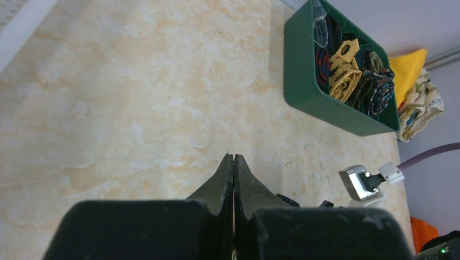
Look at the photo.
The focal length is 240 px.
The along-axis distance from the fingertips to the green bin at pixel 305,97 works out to 23.8 cm.
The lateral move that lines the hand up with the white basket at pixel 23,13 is 15.4 cm to the left.
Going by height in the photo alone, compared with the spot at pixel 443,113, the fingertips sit lower.
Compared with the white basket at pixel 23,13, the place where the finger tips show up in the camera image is lower.
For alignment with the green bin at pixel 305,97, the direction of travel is right.
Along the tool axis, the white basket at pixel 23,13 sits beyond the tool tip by 9.2 cm.
